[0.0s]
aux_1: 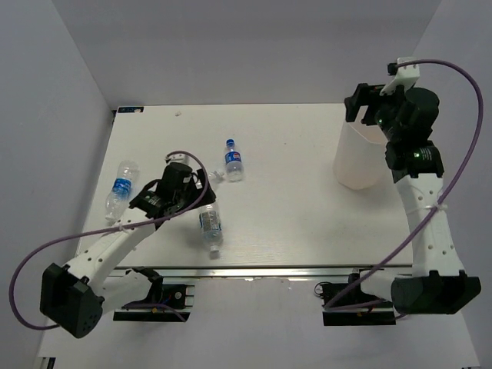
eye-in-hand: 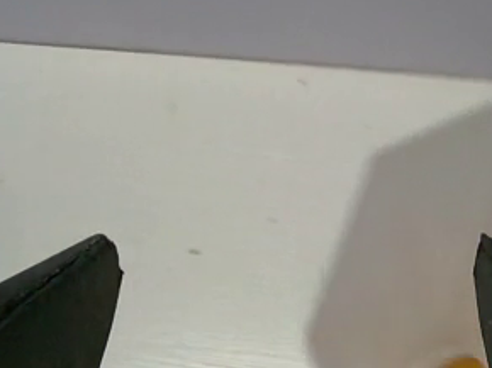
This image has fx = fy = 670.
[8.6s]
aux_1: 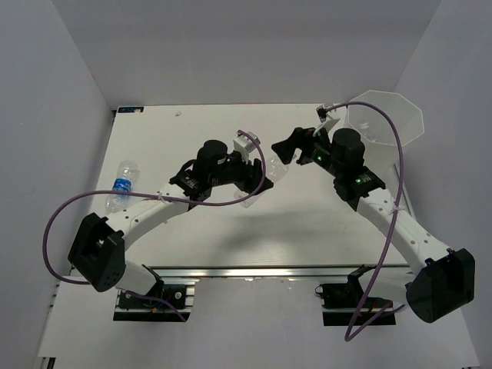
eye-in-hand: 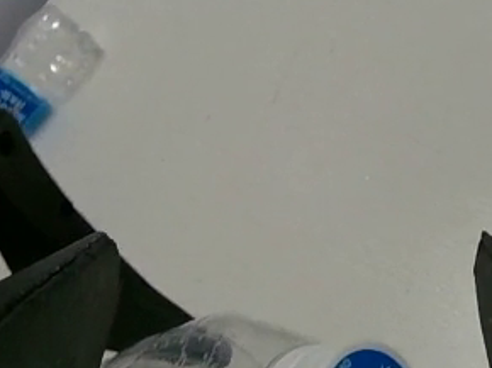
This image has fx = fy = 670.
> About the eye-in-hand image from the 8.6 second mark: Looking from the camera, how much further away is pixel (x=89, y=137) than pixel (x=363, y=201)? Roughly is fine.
Around 180 mm deeper.
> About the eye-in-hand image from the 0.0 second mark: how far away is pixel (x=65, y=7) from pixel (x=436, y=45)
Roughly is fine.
It comes to 367 mm.
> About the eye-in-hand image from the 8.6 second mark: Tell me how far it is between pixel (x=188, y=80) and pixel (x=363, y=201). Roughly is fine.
Best guess: 222 mm.
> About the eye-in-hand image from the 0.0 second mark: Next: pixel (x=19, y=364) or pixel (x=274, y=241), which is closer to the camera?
Pixel (x=19, y=364) is closer.
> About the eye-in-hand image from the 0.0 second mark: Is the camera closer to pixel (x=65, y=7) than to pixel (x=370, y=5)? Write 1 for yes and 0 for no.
0
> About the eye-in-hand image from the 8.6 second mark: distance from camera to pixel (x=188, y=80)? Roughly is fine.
Pixel (x=188, y=80) sits about 607 mm away.
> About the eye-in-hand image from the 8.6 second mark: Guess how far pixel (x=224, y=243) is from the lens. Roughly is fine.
It's about 510 mm away.
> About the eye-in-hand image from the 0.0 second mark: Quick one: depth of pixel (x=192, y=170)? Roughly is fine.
I'd say 637 mm.
